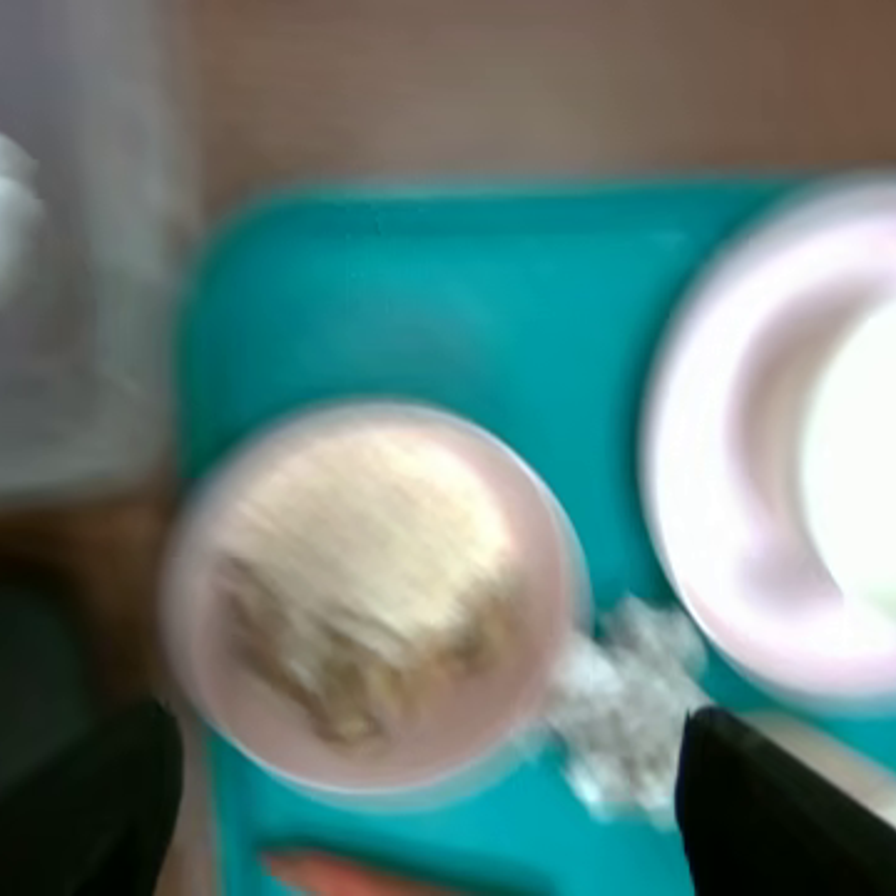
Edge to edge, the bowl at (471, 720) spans 125 mm.
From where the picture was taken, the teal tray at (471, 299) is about 278 mm away.
